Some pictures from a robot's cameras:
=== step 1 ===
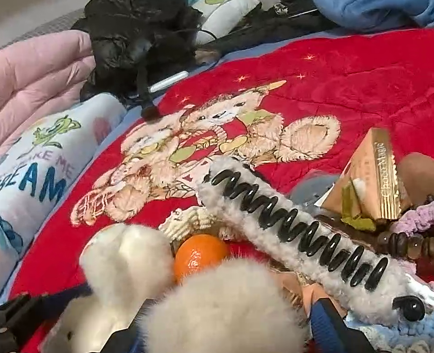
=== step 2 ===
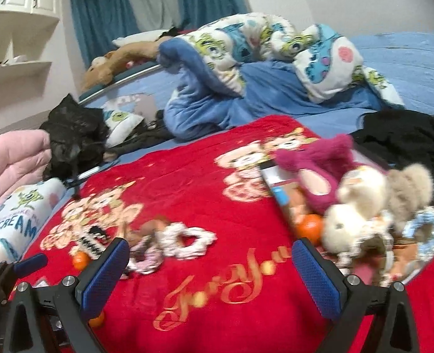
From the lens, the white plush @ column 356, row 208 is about 16.5 centimetres away.
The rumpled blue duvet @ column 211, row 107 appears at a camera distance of 86.3 centimetres.
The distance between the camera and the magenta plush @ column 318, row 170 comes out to 24.7 centimetres.
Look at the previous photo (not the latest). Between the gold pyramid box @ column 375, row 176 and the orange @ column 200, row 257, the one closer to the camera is the gold pyramid box.
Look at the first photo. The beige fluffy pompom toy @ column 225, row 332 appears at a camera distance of 8.6 centimetres.
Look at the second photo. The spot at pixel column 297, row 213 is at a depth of 23.4 centimetres.
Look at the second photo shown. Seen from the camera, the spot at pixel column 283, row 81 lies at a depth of 79.9 centimetres.
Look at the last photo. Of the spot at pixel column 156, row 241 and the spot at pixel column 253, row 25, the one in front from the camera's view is the spot at pixel column 156, row 241.
